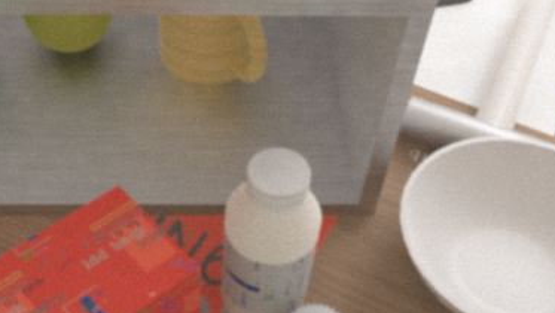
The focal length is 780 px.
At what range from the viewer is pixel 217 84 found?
1.794 ft

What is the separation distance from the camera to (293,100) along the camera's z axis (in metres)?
0.542

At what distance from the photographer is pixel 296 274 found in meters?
0.402

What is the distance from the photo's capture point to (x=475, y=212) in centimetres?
49.5

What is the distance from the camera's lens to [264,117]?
52.9 centimetres

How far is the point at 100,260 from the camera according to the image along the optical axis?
0.366m

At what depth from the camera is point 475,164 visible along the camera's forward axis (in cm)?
49.1
